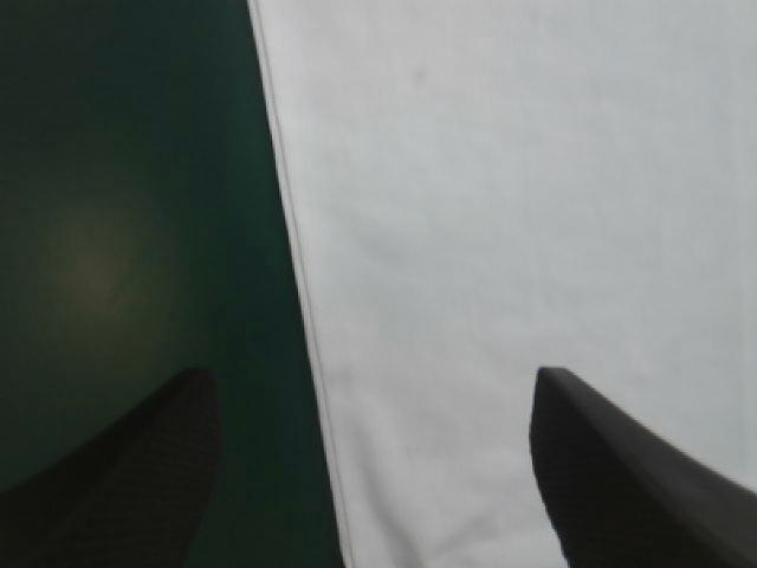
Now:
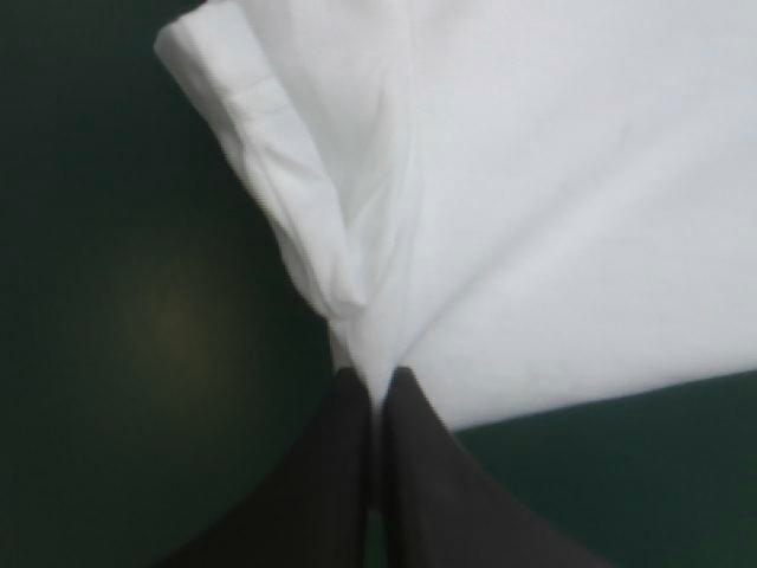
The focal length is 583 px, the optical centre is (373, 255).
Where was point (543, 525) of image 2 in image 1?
on the gripper
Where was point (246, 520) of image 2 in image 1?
on the gripper
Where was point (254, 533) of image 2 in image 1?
on the gripper
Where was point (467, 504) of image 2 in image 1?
on the gripper
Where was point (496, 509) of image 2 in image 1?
on the gripper
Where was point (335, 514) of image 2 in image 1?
on the gripper
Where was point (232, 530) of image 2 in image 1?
on the gripper
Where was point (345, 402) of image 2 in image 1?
on the gripper
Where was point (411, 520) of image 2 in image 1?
on the gripper
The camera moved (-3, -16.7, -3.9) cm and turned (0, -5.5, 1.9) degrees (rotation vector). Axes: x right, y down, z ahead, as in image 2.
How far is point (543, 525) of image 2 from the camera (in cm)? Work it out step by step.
In image 1: it moves with the camera, so can't triangulate
Estimated depth ≈ 6.7 cm
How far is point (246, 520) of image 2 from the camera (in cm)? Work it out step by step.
In image 1: it moves with the camera, so can't triangulate
Estimated depth ≈ 6.7 cm
